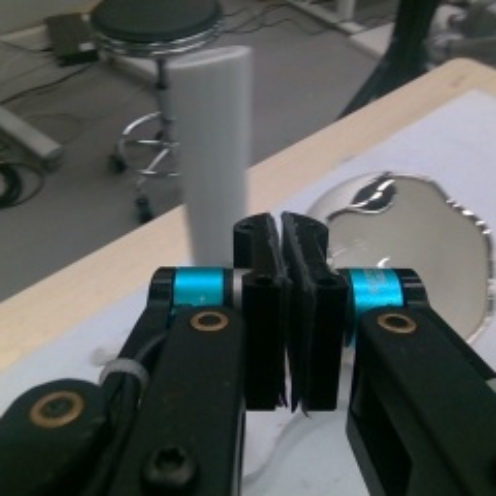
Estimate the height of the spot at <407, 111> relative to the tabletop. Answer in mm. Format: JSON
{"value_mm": 0}
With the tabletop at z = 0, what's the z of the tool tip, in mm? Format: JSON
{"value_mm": 219}
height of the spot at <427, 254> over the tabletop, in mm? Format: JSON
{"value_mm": 61}
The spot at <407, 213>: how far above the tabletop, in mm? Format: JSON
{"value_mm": 91}
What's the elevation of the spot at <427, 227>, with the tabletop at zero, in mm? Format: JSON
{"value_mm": 81}
